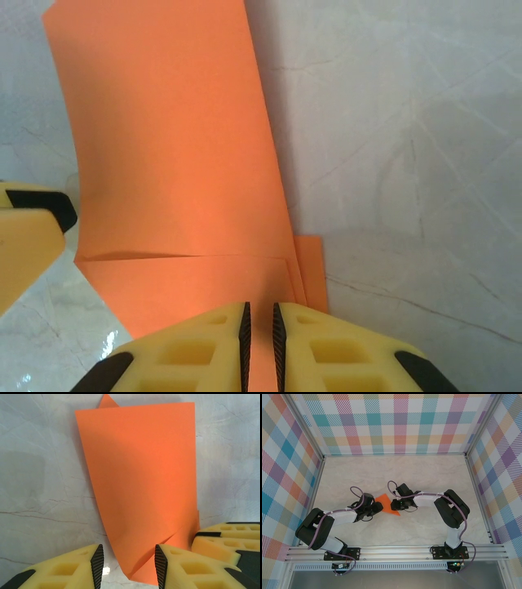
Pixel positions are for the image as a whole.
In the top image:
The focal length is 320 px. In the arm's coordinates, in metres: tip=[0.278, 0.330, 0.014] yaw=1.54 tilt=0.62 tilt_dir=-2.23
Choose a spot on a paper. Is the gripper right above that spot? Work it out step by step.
Paper: pixel (163, 147)
Going straight down, the gripper lands at: (267, 313)
Gap right in the picture ≈ -0.040 m
Gap up in the picture ≈ 0.050 m
Picture right, in the arm's axes = (cos(yaw), sin(yaw)) = (cos(1.54), sin(1.54)) = (0.031, 1.000)
Picture up, in the arm's axes = (-sin(yaw), cos(yaw)) = (-1.000, 0.031)
Move = gap right × picture right + gap up × picture up = -0.040 × (0.031, 1.000) + 0.050 × (-1.000, 0.031) = (-0.051, -0.038) m
Goal = tip + move = (0.278, 0.330) + (-0.051, -0.038) = (0.227, 0.292) m
Length of the move = √((-0.051)² + (-0.038)²) = 0.064 m
Lined up (within 0.02 m)? 0.064 ≥ 0.02, so no
